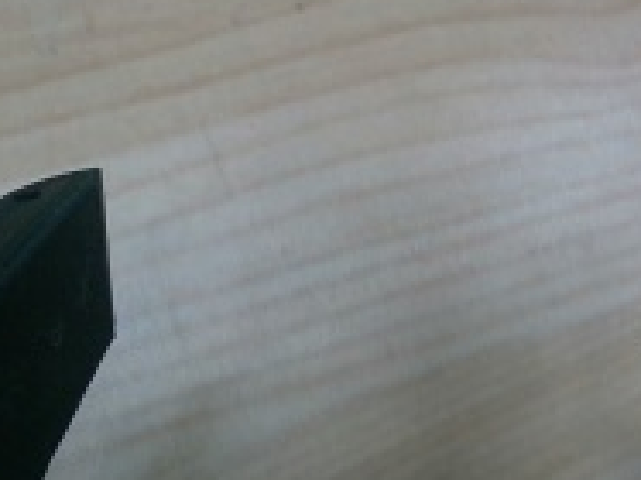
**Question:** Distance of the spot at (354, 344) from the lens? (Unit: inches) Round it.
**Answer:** From the lens, the spot at (354, 344) is about 5in away.

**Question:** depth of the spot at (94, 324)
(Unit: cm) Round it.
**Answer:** In this image, the depth of the spot at (94, 324) is roughly 10cm.

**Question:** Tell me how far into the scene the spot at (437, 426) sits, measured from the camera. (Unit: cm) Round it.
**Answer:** The spot at (437, 426) sits 12cm from the camera.

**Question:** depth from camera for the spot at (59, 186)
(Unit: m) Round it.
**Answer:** The depth of the spot at (59, 186) is 0.09m.

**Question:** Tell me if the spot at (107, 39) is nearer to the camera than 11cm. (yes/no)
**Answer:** no

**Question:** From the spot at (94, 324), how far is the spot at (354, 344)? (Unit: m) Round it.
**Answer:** The actual distance between the spot at (94, 324) and the spot at (354, 344) is close to 0.05m.

